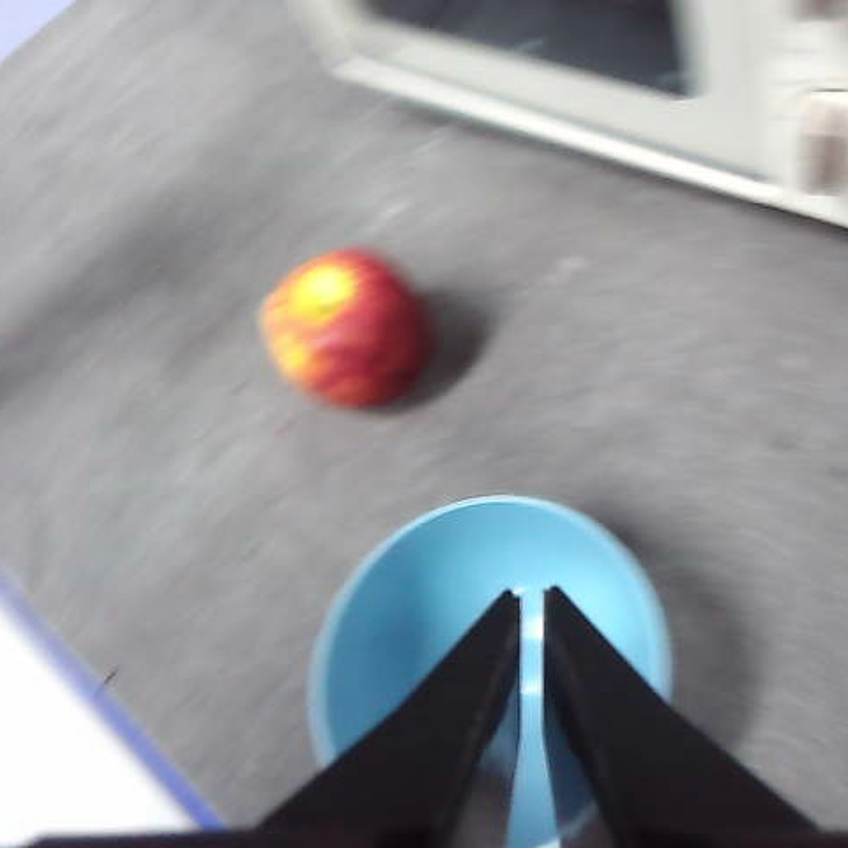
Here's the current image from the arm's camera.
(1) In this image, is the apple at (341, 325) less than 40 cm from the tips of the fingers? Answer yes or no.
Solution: Yes.
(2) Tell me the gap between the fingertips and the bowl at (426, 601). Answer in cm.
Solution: 19.9 cm.
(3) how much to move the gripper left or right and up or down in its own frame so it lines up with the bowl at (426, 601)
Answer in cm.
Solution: Left: 4.1 cm; down: 10.8 cm.
